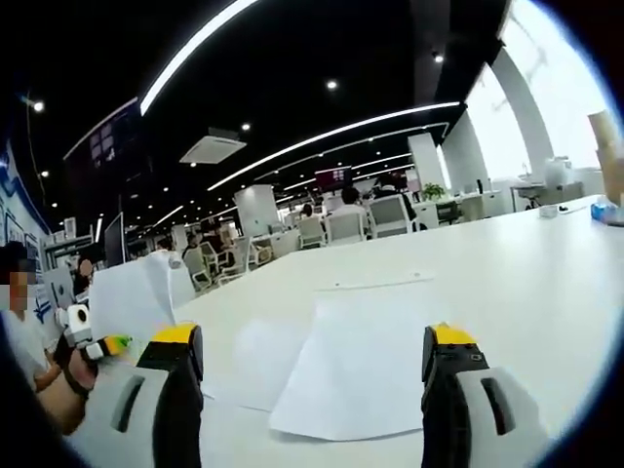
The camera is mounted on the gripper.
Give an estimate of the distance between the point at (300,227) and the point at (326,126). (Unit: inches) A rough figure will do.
Somewhere around 88 in.
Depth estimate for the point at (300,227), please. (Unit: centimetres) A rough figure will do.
Its depth is about 397 cm.
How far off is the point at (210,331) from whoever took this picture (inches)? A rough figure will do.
Roughly 15 in.
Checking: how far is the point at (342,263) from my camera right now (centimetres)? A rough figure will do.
Looks like 73 cm.
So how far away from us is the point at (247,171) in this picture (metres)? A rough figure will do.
Roughly 4.80 m from the viewpoint.
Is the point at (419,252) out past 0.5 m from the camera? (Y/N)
Y.
